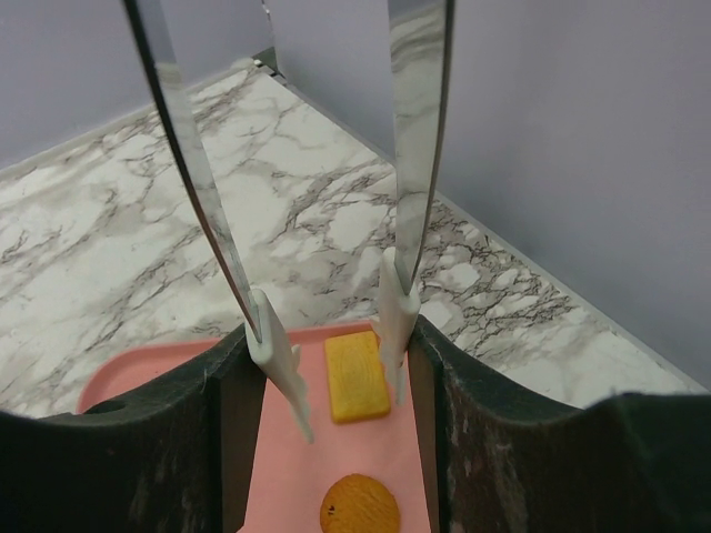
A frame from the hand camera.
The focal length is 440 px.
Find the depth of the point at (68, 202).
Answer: 0.393 meters.
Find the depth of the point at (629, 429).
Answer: 0.037 meters.
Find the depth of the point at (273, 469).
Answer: 0.251 meters.
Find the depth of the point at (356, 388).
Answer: 0.269 meters.
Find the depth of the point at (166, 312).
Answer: 0.320 meters.
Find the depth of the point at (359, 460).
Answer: 0.252 meters.
